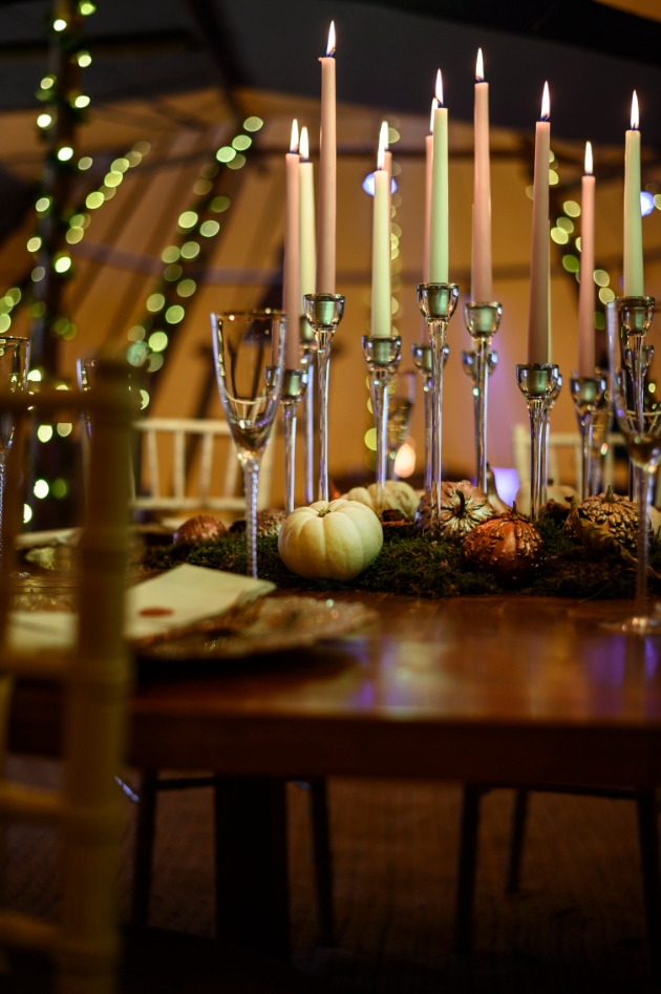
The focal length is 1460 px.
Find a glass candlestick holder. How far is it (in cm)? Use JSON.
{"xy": [436, 323], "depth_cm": 136.9}
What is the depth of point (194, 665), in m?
0.982
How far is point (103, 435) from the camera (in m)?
0.865
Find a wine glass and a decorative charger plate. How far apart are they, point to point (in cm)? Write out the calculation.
Wine glass: pixel (249, 393), depth ≈ 121.0 cm
Decorative charger plate: pixel (259, 629), depth ≈ 102.7 cm
Difference across the image ≈ 18.1 cm
Depth difference = 121.0 − 102.7 = 18.3 cm
Straight-line distance = √(difference across the image² + depth difference²) = √(18.1² + 18.3²) = 25.7 cm
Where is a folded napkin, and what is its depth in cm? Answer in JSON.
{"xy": [146, 608], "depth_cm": 105.2}
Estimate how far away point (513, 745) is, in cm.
88.7
